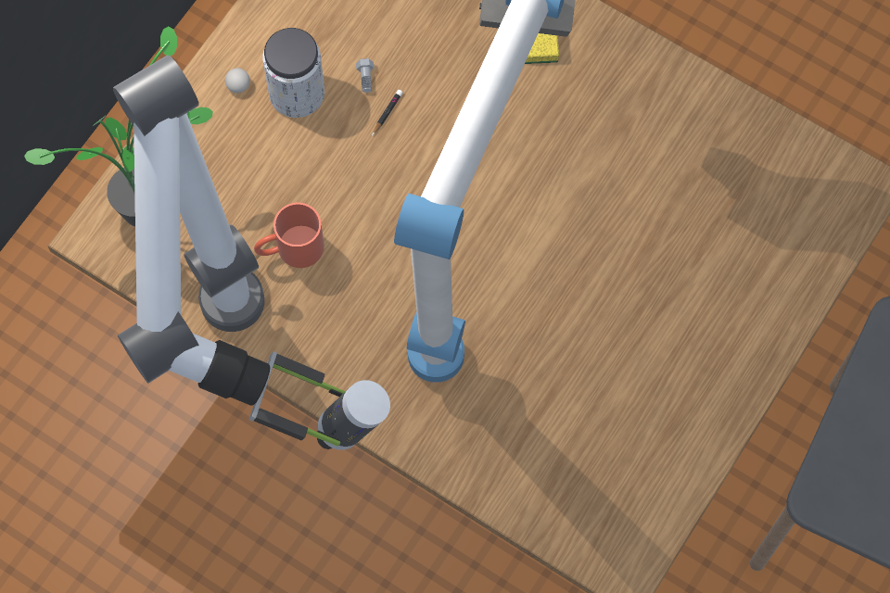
[INFO] the mug at (296, 236) observed depth: 3.19 m
[INFO] distant one of the ball at (237, 80), the bottle at (354, 414): the ball
[INFO] lens-to-jar at (294, 72) distance: 3.13 m
